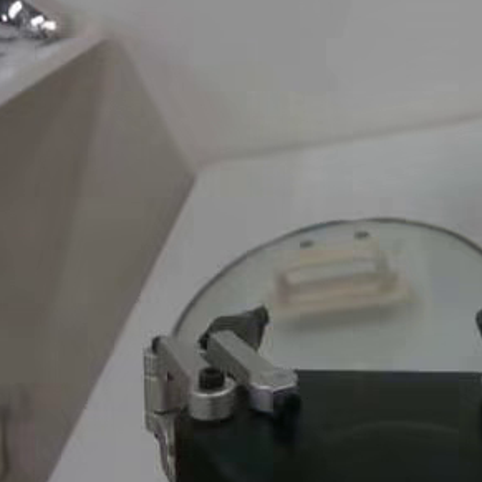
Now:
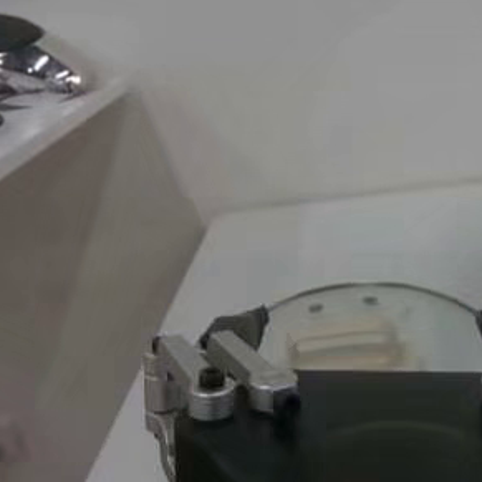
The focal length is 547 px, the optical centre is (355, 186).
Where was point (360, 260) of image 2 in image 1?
[351, 199]
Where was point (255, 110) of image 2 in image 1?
[240, 52]
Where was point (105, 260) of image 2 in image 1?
[97, 215]
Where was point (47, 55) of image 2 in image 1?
[19, 1]
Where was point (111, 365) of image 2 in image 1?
[111, 319]
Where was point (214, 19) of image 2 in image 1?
out of view
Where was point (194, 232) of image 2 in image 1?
[185, 183]
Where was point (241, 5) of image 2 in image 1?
out of view
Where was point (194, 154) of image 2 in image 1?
[180, 102]
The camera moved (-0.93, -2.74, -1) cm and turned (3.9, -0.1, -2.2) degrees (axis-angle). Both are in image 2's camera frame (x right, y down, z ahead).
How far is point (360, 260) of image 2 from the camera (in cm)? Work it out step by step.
Match in image 1: (351, 199)
Lens distortion: small
With the camera's turn undone = (351, 199) rotated by (-3.9, 0.1, 2.2) degrees = (351, 236)
Parallax in y = 236 - 260 = -24 px
Pixels from centre = 236 - 186 = 50 px
Depth = (focal length * move down - pixels from centre * move ahead) / parallax = (547 * (-2.74) - 50 * (-1)) / (-24) = (-1498.78 - (-50)) / (-24) = -1448.78 / (-24) = 60.4 cm
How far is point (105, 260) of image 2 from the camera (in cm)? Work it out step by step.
Match in image 1: (97, 215)
Lens distortion: small
With the camera's turn undone = (97, 215) rotated by (-3.9, 0.1, 2.2) degrees = (95, 242)
Parallax in y = 242 - 260 = -18 px
Pixels from centre = 242 - 186 = 56 px
Depth = (focal length * move down - pixels from centre * move ahead) / parallax = (547 * (-2.74) - 56 * (-1)) / (-18) = (-1498.78 - (-56)) / (-18) = -1442.78 / (-18) = 80.2 cm
